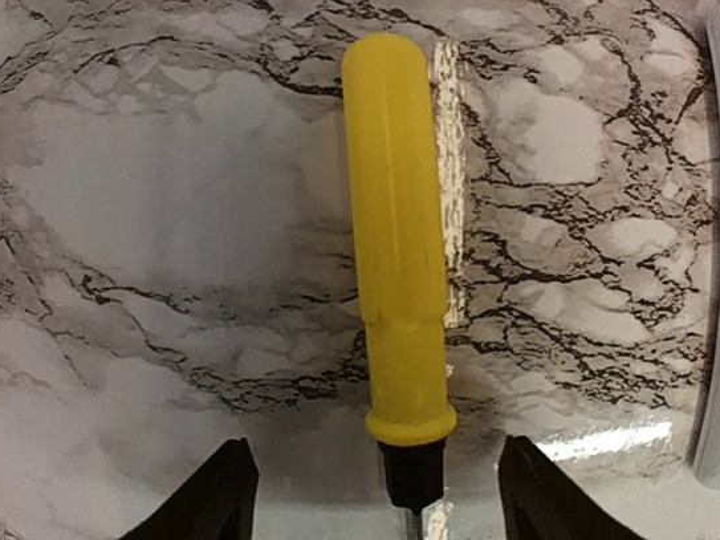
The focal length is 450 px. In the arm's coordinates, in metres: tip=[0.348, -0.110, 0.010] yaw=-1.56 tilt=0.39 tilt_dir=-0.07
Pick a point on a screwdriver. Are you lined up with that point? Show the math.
Screwdriver: pixel (398, 238)
Going straight down, the gripper lands at: (377, 463)
Offset right in the image ≈ 0.005 m
Offset up in the image ≈ 0.052 m
Image right, in the arm's axes = (cos(yaw), sin(yaw)) = (cos(-1.56), sin(-1.56)) = (0.011, -1.000)
Image up, in the arm's axes = (-sin(yaw), cos(yaw)) = (1.000, 0.011)
Move = offset right × image right + offset up × image up = 0.005 × (0.011, -1.000) + 0.052 × (1.000, 0.011) = (0.052, -0.004) m
Target = tip + move = (0.348, -0.110) + (0.052, -0.004) = (0.400, -0.114) m
Distance to move = √(0.052² + (-0.004)²) = 0.052 m
Lined up (within 0.02 m)? 0.052 ≥ 0.02, so no
